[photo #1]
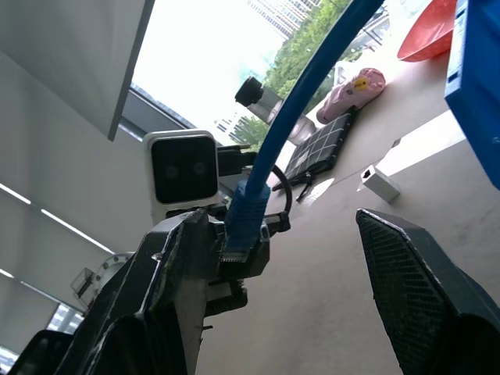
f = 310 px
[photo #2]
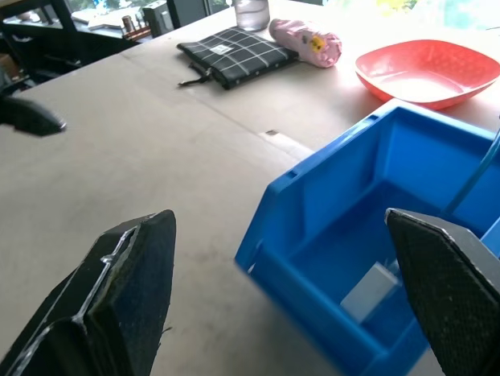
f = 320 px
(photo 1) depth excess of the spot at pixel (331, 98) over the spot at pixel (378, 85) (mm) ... 84
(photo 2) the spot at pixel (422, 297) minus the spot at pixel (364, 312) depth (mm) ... -118
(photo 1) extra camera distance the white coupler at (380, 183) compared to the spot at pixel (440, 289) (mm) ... 240
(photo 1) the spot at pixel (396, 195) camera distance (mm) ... 305
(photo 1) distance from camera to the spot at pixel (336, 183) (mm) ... 459
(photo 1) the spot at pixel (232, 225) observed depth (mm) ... 115
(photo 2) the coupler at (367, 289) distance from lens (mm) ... 205
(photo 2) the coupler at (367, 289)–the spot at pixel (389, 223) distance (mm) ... 126
